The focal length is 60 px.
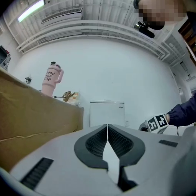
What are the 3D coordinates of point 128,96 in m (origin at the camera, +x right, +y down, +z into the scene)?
(0.470, -0.027, 0.829)

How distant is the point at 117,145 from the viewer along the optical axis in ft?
0.241

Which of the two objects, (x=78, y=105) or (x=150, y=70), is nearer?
(x=78, y=105)

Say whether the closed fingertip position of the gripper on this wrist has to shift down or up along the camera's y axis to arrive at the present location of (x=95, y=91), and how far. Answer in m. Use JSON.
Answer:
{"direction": "up", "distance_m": 0.148}

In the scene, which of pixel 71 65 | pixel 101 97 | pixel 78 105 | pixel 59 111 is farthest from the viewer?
pixel 71 65

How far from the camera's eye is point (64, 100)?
557 mm

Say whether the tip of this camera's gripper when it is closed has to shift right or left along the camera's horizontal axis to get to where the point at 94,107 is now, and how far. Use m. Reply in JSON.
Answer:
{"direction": "left", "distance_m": 0.058}

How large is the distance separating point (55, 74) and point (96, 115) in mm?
463

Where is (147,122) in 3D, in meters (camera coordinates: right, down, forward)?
(0.231, 0.119, 0.200)

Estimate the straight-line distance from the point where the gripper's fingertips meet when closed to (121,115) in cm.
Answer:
48.8

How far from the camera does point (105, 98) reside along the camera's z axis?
0.809 metres

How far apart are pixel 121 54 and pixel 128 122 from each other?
1.370 metres

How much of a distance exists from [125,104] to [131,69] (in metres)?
0.739

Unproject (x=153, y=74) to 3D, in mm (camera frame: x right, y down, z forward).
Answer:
(1345, -583, 968)

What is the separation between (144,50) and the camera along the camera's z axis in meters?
1.211

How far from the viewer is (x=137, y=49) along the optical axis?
1.177 metres

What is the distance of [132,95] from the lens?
83.2 centimetres

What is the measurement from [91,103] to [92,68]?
65.1 centimetres

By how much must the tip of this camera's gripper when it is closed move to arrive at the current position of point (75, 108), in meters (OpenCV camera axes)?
(-0.202, 0.028, 0.348)

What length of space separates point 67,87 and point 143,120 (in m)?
1.317

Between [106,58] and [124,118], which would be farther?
[106,58]

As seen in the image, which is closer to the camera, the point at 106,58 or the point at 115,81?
the point at 115,81

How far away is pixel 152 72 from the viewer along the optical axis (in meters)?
0.979

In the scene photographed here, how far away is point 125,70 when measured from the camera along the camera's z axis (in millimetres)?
940

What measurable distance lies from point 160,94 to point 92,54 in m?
1.754

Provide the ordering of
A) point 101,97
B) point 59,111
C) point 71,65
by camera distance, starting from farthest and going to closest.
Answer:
point 71,65, point 101,97, point 59,111
